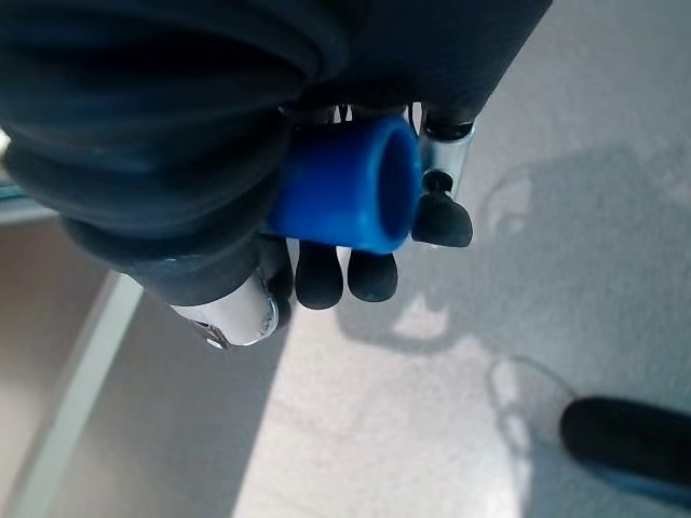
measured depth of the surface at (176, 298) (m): 0.070
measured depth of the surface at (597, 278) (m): 0.339
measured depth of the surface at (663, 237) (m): 0.327
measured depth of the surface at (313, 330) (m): 0.420
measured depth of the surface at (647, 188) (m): 0.339
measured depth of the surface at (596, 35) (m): 0.387
